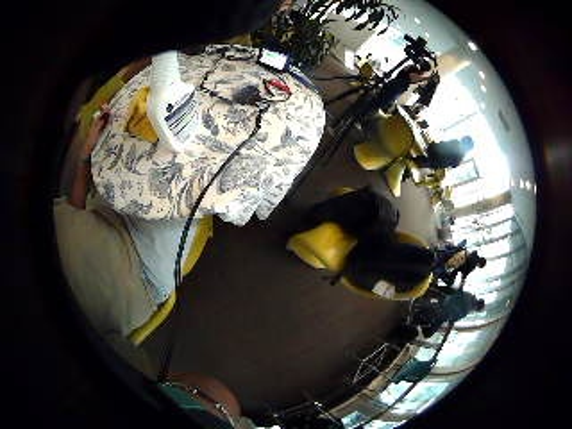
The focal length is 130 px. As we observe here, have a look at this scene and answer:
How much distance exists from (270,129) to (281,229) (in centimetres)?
82.4

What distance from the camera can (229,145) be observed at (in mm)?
266

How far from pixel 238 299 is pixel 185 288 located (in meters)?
0.449

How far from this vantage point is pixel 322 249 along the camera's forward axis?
2.157ft

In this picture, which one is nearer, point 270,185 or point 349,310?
point 270,185

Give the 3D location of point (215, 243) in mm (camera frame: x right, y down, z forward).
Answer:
(-571, 285, 926)

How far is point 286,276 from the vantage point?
964mm

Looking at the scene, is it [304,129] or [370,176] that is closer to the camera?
[304,129]

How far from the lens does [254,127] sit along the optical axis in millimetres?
297

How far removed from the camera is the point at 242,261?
36.76 inches

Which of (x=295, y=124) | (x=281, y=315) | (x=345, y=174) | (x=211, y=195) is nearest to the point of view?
(x=211, y=195)

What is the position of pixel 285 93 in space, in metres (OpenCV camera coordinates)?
(-0.017, -0.367, 0.355)

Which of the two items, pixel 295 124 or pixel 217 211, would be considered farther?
pixel 295 124

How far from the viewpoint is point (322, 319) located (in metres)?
0.917

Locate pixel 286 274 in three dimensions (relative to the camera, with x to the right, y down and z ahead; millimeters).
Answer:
(-26, 520, 967)

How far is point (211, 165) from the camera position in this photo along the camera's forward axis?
0.242 m

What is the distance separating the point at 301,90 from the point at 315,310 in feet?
4.564

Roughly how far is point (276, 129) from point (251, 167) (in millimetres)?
129

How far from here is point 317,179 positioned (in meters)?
1.234

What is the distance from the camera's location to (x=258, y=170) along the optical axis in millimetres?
281

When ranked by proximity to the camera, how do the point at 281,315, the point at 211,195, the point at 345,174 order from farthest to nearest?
the point at 345,174 → the point at 281,315 → the point at 211,195

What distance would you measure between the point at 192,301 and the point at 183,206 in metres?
1.095

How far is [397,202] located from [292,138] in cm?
163.3
